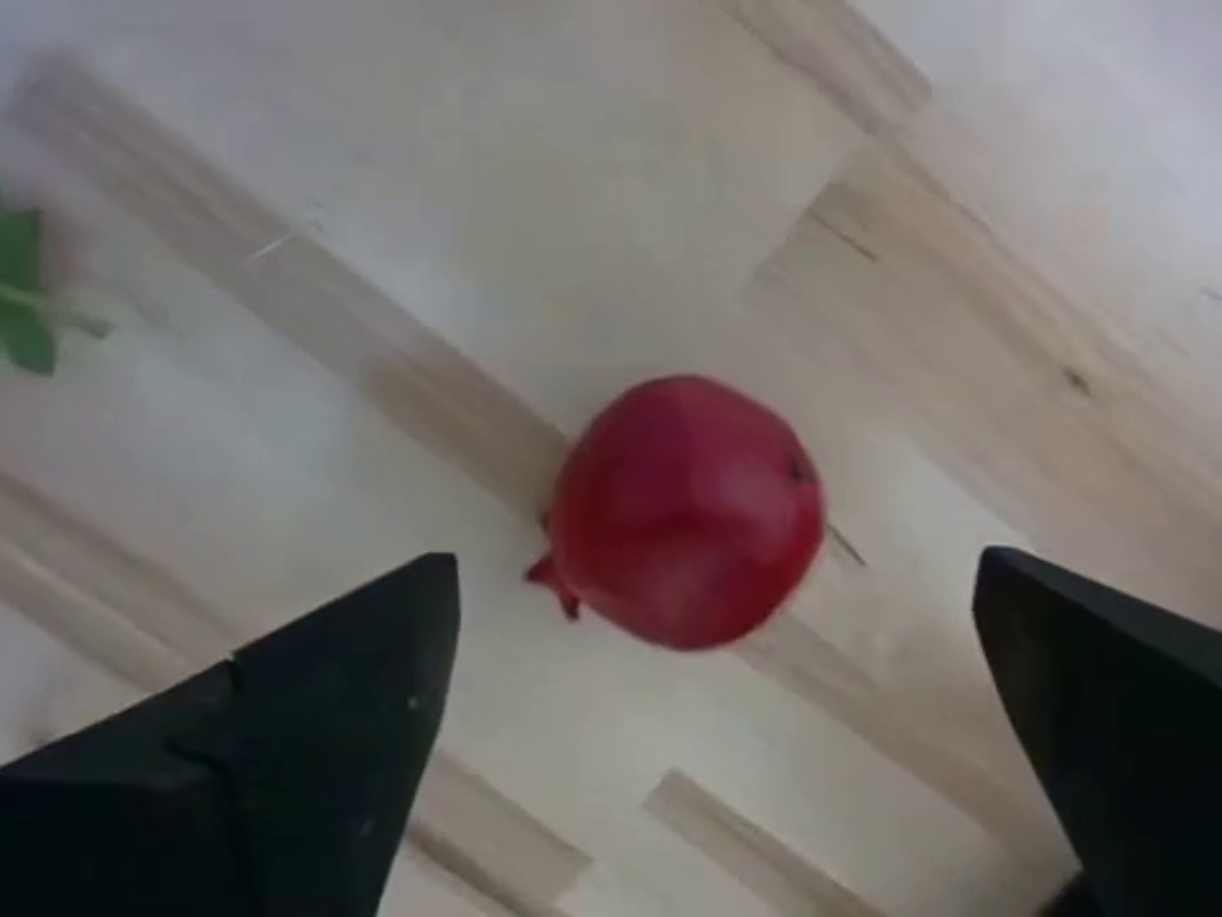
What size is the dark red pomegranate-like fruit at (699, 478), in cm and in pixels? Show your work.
Real size ≈ 4.5 cm
Endpoints: (648, 641), (727, 389)
Size in pixels = √((727 − 648)² + (641 − 389)²) = 264 px
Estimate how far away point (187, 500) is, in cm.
16.6
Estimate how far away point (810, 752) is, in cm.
18.4
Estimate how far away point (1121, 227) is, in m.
0.170
